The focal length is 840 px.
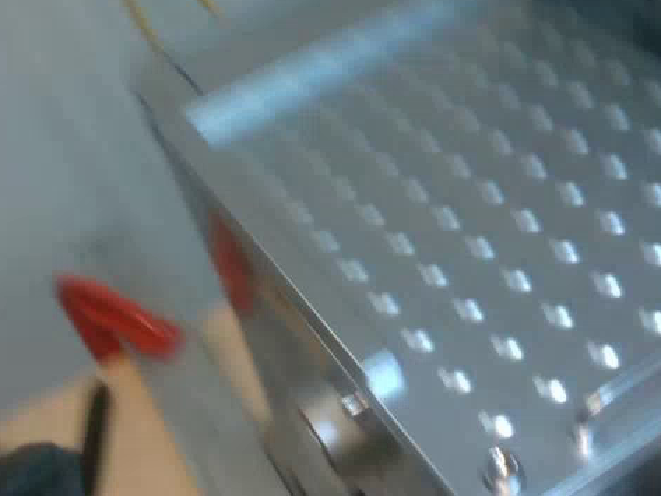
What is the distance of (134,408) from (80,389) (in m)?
0.057

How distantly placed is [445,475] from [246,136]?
5.99 inches

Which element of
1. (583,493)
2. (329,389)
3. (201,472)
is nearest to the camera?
(583,493)

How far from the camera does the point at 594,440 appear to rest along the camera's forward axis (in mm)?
193

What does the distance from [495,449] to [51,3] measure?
0.484m

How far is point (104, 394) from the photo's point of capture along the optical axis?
2.153ft

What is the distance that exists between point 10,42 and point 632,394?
0.501 m

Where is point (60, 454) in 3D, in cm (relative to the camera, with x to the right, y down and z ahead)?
(-3.5, 2.7, 11.1)

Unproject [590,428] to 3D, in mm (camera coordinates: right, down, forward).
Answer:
(61, 42, 195)

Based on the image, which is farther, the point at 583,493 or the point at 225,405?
the point at 225,405

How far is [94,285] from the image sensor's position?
65.0cm

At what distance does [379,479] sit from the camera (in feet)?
0.902

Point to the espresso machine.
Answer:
(524, 220)

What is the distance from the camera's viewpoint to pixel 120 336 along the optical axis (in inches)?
26.12

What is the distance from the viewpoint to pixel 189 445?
0.580m

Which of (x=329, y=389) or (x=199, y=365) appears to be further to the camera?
(x=199, y=365)

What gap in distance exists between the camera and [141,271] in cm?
71.0

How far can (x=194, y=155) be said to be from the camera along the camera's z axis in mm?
298
